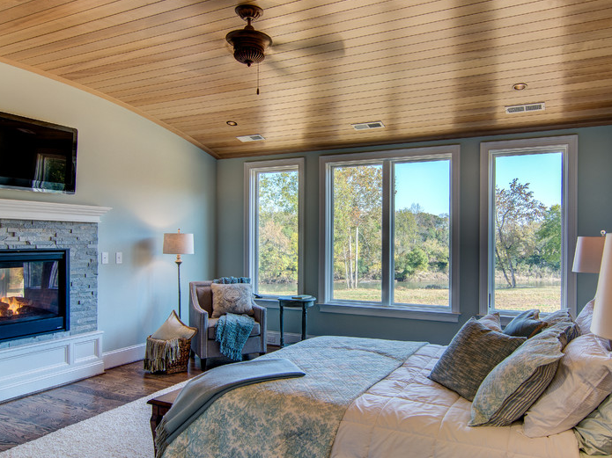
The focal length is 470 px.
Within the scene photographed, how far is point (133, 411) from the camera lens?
146 inches

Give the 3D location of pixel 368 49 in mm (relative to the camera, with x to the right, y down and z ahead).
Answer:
(444, -1265, 3329)

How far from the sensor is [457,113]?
14.3 feet

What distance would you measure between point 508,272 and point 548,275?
1.21ft

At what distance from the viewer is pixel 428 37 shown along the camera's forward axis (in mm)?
3092

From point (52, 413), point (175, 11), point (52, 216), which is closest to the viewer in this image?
point (175, 11)

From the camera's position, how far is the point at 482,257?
479cm

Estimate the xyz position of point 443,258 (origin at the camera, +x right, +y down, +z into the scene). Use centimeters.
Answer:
(150, 32, 506)

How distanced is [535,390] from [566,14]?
2195 millimetres

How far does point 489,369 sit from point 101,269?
3.99m

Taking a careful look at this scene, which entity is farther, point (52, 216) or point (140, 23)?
point (52, 216)

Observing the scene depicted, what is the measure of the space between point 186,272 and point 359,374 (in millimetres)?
3889

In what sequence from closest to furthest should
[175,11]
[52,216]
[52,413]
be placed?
[175,11], [52,413], [52,216]

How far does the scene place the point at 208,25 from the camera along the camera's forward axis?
10.4ft

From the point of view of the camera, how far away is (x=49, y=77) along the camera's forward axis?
4392 mm

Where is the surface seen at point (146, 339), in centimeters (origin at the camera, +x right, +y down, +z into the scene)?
(-173, 121, 524)

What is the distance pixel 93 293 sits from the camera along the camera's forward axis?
478 centimetres

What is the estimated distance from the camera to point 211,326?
192 inches

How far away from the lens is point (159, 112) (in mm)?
5173

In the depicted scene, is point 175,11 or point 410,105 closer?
point 175,11

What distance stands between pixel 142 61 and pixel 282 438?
3.18 meters

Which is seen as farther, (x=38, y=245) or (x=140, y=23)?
(x=38, y=245)

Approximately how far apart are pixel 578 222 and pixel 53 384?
508cm
